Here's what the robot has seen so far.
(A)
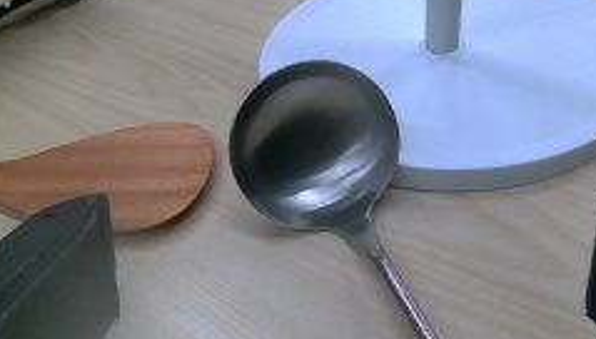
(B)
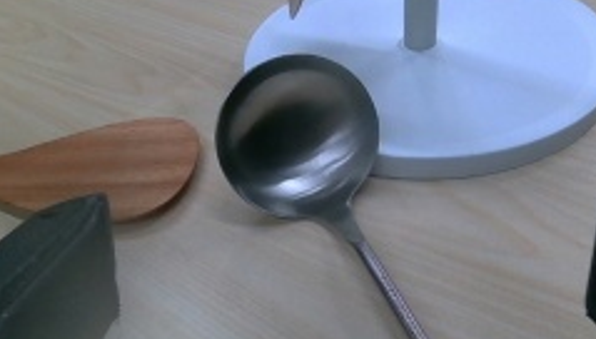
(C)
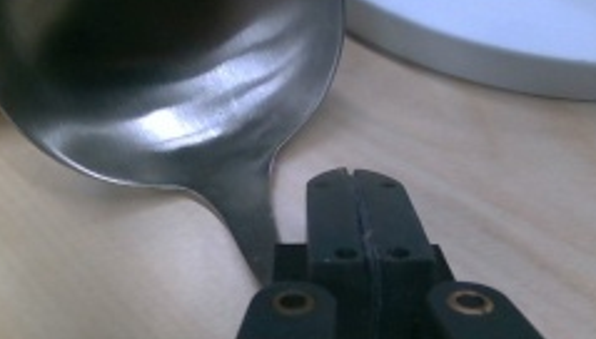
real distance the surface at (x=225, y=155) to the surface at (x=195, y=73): 2 cm
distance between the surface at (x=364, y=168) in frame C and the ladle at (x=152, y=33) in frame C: 5 cm
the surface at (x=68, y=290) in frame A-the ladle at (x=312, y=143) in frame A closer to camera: the surface at (x=68, y=290) in frame A
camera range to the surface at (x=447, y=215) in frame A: 23 cm
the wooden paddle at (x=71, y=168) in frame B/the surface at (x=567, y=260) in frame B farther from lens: the wooden paddle at (x=71, y=168) in frame B
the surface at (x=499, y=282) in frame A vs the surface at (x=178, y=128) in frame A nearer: the surface at (x=499, y=282) in frame A
